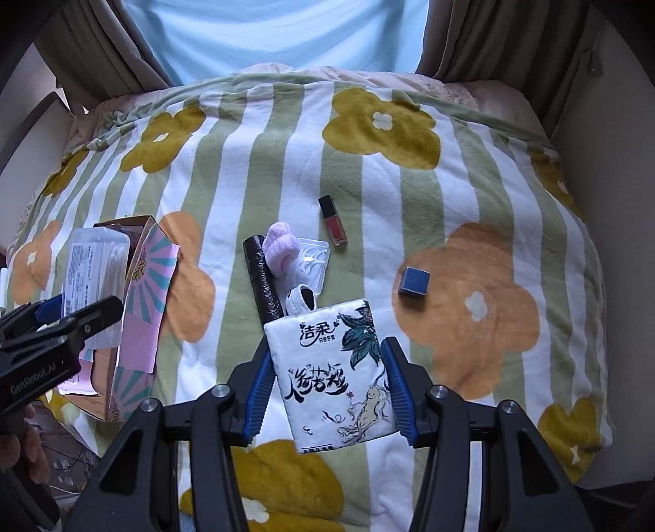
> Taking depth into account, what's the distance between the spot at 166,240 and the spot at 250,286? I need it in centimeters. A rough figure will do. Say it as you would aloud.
eighteen centimetres
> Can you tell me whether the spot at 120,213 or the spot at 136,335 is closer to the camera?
the spot at 136,335
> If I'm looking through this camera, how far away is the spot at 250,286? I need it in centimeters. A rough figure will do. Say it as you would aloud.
thirty-eight centimetres
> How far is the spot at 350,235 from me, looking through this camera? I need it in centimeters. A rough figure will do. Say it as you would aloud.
forty centimetres
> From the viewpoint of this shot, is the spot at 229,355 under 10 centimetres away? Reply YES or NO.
NO
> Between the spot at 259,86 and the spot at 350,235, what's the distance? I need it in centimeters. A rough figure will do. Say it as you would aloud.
forty-eight centimetres
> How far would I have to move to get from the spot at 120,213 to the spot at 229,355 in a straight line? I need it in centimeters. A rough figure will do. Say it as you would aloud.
forty-three centimetres
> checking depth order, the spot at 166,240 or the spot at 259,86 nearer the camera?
the spot at 166,240
